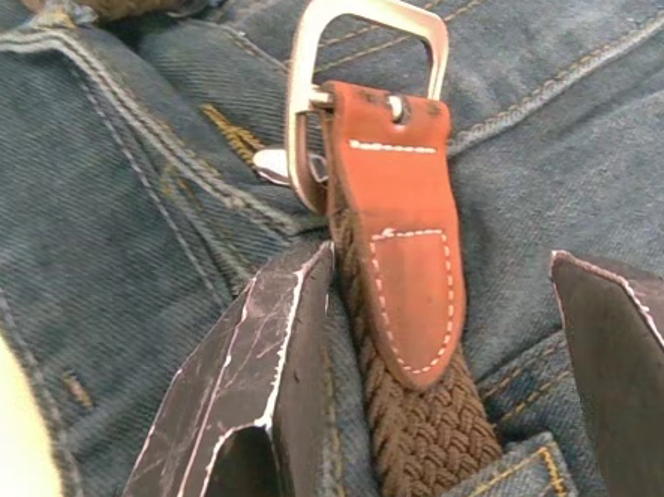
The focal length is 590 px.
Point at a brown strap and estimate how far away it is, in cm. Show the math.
Position in the image: (433, 439)
Opposite edges: (377, 92), (440, 493)
Span in pixels = √((440 - 377)² + (493 - 92)²) = 406 px
Actual span ≈ 7.7 cm
Distance = focal length · actual span / span in pixels = 590 · 7.7 / 406 = 11.2 cm
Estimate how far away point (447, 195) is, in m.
0.13
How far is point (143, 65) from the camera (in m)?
0.14
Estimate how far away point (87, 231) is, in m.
0.13
